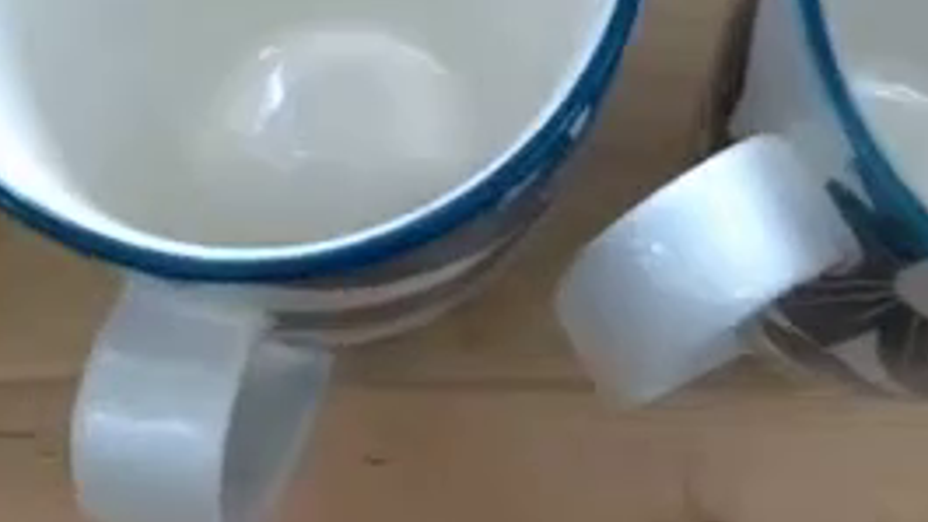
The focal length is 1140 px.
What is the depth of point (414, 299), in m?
0.143
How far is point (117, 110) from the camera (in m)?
0.167
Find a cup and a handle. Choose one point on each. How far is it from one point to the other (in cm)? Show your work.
Cup: at (246, 15), depth ≈ 19.3 cm
Handle: at (737, 232), depth ≈ 12.2 cm
Difference across the image ≈ 8.5 cm
Depth difference = 19.3 − 12.2 = 7.1 cm
Straight-line distance = √(difference across the image² + depth difference²) = √(8.5² + 7.1²) = 11.1 cm
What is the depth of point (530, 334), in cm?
26.6
